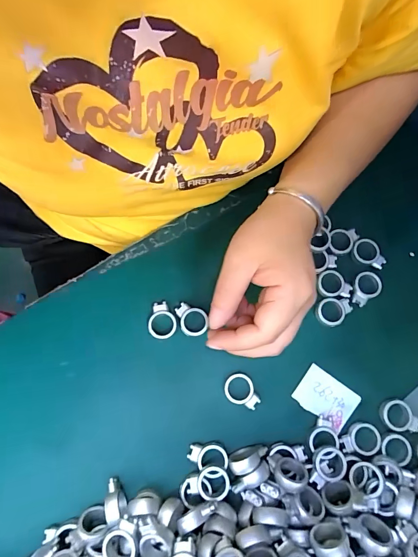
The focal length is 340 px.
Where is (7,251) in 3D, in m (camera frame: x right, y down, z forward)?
(-0.601, -0.079, 1.024)

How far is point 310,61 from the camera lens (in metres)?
0.202

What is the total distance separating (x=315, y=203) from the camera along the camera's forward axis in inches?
10.18

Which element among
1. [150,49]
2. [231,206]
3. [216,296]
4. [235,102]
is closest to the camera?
[150,49]

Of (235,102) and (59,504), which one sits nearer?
(235,102)

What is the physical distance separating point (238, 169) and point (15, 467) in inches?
12.31

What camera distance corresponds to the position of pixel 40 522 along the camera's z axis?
0.281m

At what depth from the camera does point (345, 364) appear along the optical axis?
32.3 centimetres

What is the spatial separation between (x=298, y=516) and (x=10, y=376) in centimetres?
27.1

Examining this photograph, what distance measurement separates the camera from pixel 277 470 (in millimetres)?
272

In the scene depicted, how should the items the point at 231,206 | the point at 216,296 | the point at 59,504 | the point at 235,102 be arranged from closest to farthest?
the point at 235,102
the point at 216,296
the point at 59,504
the point at 231,206

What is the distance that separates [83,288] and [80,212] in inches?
3.48

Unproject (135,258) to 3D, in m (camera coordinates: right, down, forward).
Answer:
(-0.072, -0.020, 0.340)

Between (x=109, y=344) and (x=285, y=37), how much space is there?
0.899 ft

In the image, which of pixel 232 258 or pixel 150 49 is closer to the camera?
pixel 150 49

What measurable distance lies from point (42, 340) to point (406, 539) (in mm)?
333

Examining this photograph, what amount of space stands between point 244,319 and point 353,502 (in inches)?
6.36

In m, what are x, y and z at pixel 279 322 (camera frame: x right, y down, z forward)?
(0.046, 0.029, 0.225)

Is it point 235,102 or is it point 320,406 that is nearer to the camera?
point 235,102

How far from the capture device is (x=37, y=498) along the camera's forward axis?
0.945ft

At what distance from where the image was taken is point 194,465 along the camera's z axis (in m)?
0.293

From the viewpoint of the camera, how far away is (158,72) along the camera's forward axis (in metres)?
0.195

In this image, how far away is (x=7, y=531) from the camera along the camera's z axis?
282mm
